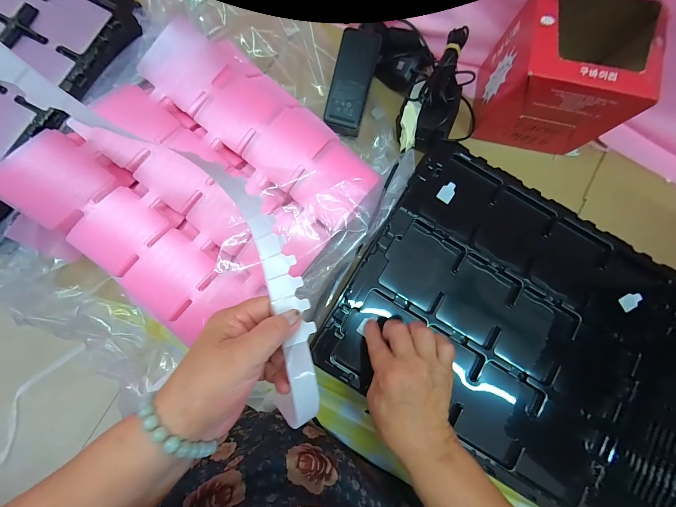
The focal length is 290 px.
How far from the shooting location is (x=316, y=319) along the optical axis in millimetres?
384

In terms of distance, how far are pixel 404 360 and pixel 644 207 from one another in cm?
47.8

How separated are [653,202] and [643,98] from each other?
0.224m

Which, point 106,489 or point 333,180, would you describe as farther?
point 333,180

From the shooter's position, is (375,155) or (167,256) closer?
(167,256)

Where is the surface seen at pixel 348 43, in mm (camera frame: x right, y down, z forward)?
(14, -283, 398)

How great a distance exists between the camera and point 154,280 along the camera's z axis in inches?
13.58

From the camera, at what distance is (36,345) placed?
1.374 metres

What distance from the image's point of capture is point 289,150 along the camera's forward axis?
0.372 metres

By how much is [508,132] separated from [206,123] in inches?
16.64

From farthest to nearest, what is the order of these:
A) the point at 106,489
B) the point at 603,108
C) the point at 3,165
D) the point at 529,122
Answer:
the point at 529,122
the point at 603,108
the point at 3,165
the point at 106,489

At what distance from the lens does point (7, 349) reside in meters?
1.309

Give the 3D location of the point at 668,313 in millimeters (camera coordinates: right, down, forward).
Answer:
(419, 76, 374)

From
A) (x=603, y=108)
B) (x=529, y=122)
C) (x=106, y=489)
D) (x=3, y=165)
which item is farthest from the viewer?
(x=529, y=122)

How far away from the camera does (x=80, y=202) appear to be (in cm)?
34.5

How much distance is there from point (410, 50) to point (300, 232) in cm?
32.3

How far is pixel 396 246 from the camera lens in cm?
60.7

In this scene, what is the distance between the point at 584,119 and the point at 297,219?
38.5 centimetres

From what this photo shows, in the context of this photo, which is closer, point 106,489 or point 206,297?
point 106,489

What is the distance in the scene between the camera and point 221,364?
7.74 inches

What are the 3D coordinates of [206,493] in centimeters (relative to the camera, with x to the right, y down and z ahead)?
(-10.7, 19.6, 24.0)

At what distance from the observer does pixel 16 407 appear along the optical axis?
1.040m

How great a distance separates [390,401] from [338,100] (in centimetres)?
38.0
